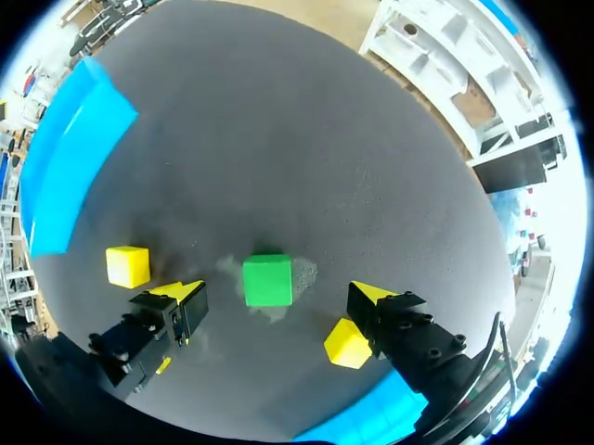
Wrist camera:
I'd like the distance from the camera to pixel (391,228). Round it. 14 cm.
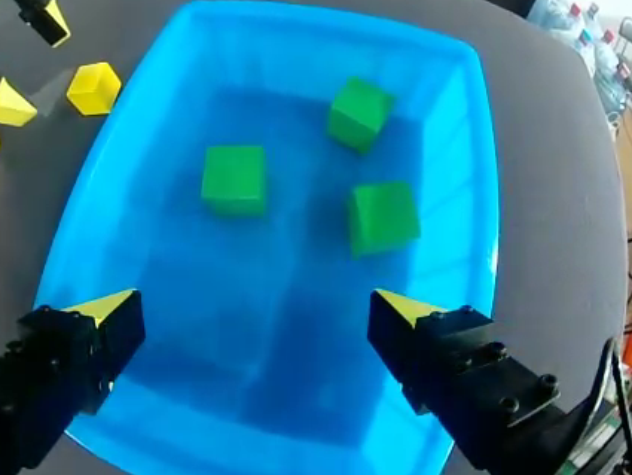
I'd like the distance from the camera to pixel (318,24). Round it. 13 cm.
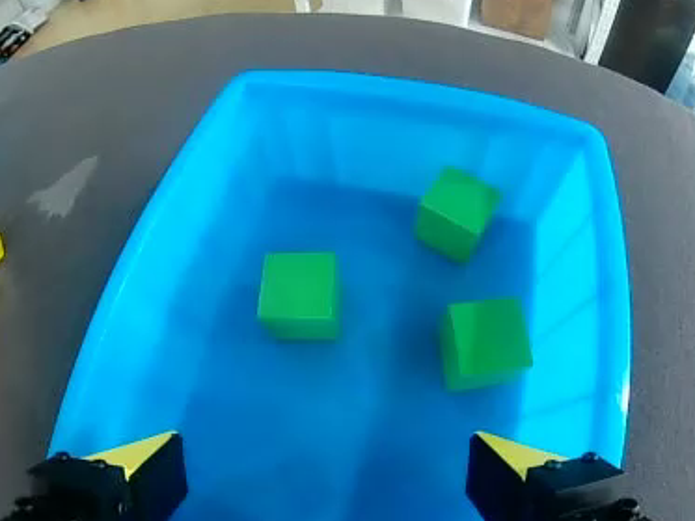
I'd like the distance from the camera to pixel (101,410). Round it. 11 cm.
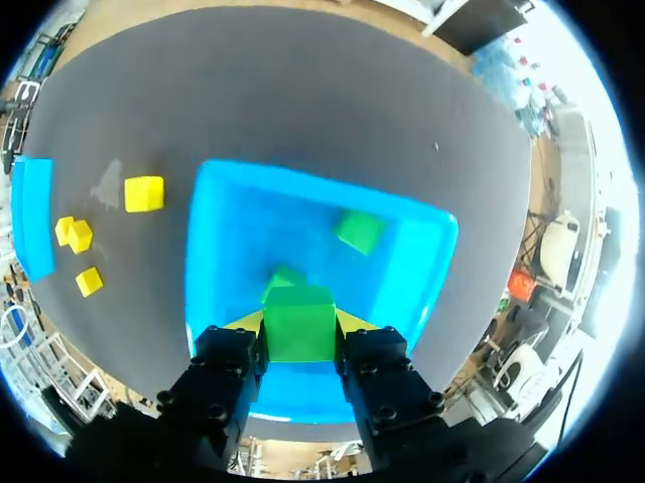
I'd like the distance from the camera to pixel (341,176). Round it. 18 cm.
